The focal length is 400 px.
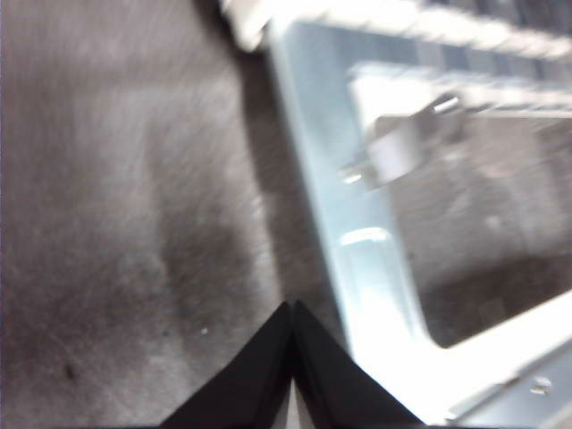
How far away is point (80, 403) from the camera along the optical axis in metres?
0.121

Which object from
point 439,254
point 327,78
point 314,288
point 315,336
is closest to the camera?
point 315,336

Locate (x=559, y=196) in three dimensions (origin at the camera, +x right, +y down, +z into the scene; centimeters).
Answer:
(18.5, -1.3, 28.3)

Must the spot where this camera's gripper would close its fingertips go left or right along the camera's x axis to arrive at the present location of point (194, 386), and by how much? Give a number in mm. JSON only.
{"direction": "left", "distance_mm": 34}

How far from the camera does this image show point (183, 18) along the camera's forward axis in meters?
0.168

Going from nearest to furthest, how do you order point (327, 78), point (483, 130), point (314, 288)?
point (327, 78) → point (314, 288) → point (483, 130)

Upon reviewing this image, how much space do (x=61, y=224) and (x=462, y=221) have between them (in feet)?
0.637

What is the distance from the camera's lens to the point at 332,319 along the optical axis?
0.170 metres

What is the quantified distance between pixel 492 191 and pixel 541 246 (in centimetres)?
5.1

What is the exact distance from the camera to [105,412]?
0.123m

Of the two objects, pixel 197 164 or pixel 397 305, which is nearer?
pixel 397 305

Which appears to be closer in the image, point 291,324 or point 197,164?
point 291,324

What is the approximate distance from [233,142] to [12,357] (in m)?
0.103

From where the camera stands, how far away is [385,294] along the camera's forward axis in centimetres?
13.3

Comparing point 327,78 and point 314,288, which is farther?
point 314,288

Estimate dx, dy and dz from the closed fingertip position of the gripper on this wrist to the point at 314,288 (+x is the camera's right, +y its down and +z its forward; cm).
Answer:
(0.8, 0.1, 4.7)

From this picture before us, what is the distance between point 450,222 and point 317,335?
0.151 metres

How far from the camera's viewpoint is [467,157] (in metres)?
0.243

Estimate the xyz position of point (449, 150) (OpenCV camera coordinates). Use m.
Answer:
(0.090, -0.037, 0.235)

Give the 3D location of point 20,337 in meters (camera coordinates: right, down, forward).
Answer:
(-0.078, 0.035, 0.117)

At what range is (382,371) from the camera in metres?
0.126

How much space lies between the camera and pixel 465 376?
0.476ft

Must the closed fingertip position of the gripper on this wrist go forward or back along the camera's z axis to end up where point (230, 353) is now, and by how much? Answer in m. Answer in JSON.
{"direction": "forward", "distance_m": 0.023}

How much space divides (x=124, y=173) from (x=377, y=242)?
90mm

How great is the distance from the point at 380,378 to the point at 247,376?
60mm

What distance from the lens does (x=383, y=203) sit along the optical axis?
0.140m

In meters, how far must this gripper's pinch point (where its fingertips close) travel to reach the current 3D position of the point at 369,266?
0.028
